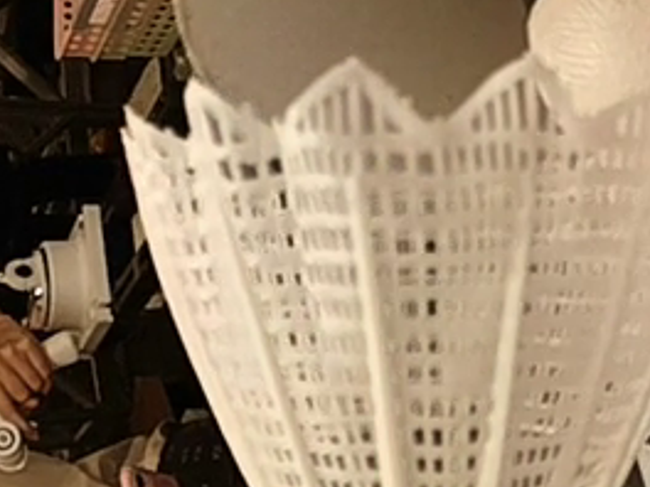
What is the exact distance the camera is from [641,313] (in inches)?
2.59

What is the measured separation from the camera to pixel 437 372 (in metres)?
0.06

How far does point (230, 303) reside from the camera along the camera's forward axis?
67mm

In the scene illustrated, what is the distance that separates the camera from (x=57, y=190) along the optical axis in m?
2.90

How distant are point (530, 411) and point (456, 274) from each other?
0.55 inches

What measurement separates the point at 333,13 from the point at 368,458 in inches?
2.47

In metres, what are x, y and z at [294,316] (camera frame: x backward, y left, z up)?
(-0.065, 0.002, -0.006)

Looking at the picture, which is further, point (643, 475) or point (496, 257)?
point (643, 475)

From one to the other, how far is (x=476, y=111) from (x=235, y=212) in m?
0.02

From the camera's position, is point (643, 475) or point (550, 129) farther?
point (643, 475)

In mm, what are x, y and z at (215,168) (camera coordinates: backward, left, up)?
(-63, 8, 6)

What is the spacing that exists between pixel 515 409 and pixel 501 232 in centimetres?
1.5

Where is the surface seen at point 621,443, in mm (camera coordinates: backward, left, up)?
(-70, -26, -18)

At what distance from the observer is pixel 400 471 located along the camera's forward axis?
67 millimetres

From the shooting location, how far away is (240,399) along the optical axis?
2.82 inches

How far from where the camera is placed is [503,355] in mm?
64

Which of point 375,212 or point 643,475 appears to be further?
point 643,475

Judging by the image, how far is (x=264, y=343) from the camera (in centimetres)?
6.7

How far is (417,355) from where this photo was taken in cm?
6.4

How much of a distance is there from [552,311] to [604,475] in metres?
0.02

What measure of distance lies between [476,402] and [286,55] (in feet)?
0.19
